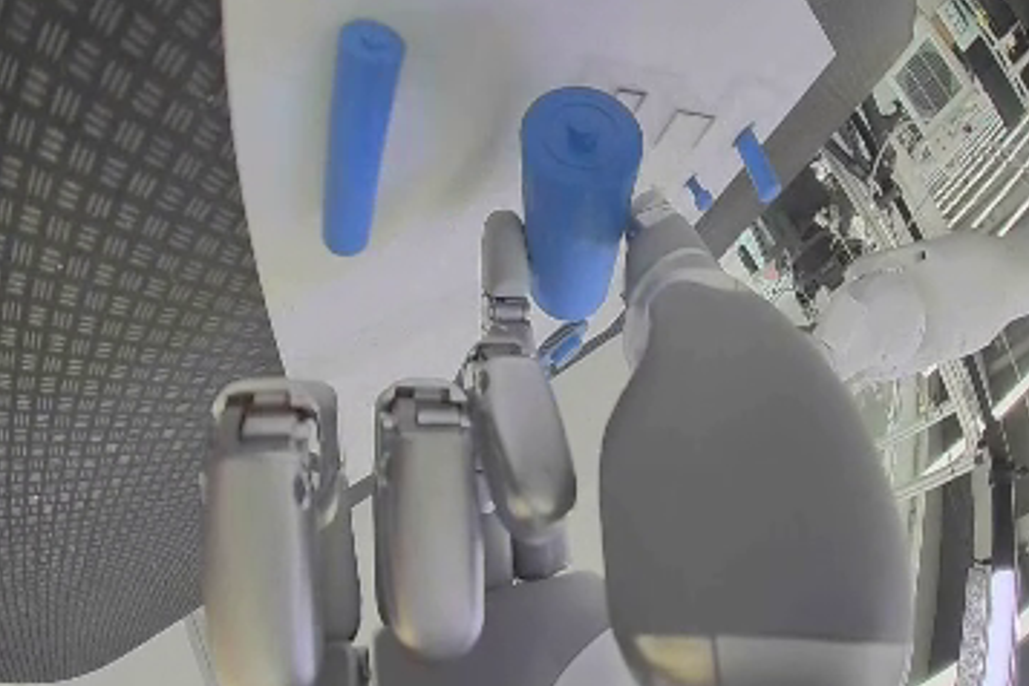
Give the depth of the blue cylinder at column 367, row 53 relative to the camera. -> 6.3 cm.
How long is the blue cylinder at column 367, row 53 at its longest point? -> 5.0 cm.
